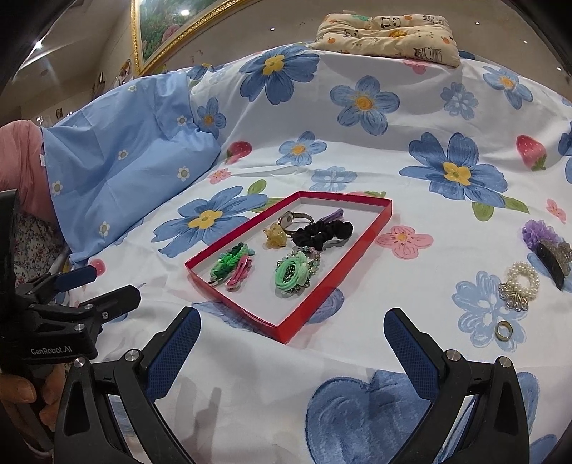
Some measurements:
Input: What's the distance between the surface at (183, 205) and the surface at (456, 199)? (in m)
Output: 0.663 m
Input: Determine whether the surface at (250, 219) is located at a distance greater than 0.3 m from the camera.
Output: Yes
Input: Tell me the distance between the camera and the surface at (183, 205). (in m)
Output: 0.561 m
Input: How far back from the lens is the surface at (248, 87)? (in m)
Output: 0.564 m
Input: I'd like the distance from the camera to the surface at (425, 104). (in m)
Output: 0.399 m
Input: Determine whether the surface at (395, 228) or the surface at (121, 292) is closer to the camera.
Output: The surface at (121, 292)
